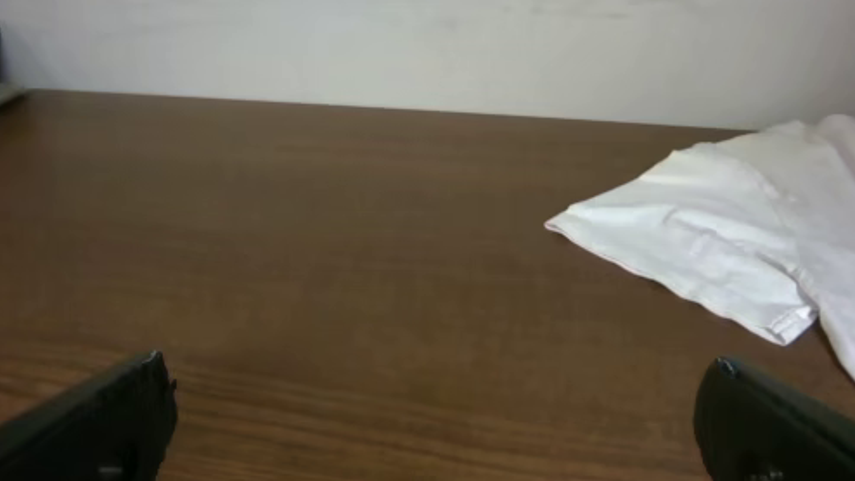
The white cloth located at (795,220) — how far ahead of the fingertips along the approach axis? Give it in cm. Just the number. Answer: 28.8
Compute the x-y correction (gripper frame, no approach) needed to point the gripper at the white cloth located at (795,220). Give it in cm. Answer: right by 26.2; down by 12.8
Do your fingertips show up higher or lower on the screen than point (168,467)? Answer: higher
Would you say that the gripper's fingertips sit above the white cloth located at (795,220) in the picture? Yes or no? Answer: no
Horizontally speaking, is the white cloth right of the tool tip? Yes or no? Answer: yes
